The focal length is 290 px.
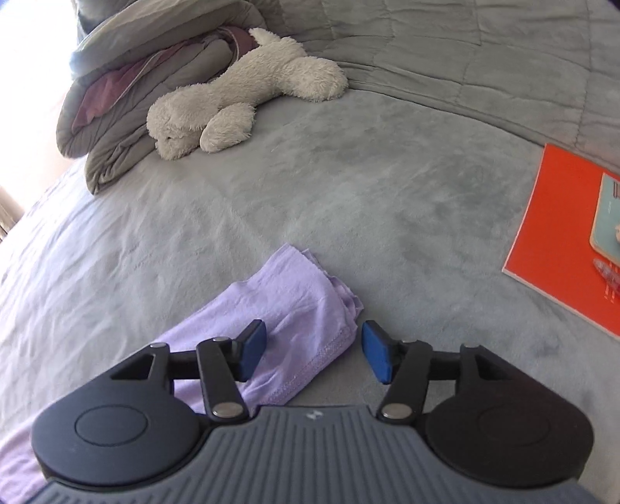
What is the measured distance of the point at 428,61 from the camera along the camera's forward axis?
0.273 metres

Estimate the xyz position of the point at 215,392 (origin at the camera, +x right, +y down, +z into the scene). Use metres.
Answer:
(-0.023, 0.032, 0.062)

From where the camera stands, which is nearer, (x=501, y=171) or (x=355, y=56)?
(x=501, y=171)

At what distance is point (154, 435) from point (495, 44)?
1.341 ft

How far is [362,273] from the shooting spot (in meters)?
0.182

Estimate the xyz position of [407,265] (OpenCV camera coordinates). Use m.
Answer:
(0.060, 0.005, 0.176)

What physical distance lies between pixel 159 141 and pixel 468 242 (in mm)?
462

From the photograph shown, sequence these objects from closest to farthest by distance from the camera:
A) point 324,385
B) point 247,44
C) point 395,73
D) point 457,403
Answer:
point 457,403, point 324,385, point 395,73, point 247,44

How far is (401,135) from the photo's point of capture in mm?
272

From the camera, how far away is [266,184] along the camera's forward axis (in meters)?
0.278

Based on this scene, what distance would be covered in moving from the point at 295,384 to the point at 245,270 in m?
0.112

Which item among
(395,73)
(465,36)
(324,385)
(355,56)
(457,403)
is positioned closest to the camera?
(457,403)

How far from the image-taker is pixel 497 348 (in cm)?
12.6

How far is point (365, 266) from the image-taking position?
0.184 m

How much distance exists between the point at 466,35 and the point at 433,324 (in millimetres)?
341

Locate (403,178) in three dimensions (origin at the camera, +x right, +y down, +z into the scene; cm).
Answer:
(7.7, -6.7, 23.0)

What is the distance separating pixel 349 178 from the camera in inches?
9.83

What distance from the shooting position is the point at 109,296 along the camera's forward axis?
249mm

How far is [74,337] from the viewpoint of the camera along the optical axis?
0.737 feet

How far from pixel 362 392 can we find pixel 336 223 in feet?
0.414

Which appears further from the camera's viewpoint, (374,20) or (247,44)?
(247,44)

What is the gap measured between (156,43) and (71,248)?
42.9cm

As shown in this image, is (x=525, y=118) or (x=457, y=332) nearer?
(x=457, y=332)
